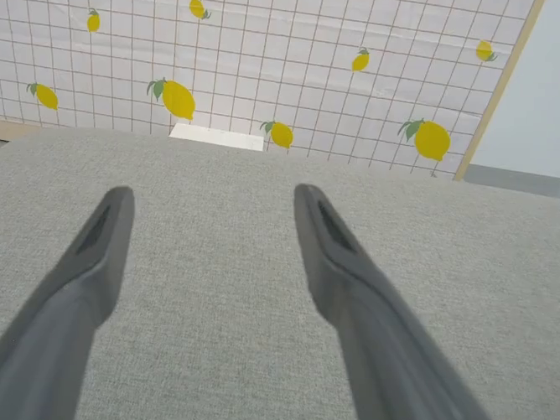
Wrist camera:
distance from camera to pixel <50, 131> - 44.5 centimetres
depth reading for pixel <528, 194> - 51.3 centimetres
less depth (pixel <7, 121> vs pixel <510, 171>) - pixel <7, 121>
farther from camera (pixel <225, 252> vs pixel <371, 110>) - pixel <371, 110>
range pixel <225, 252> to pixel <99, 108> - 79.8 centimetres
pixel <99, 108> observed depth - 93.5 centimetres
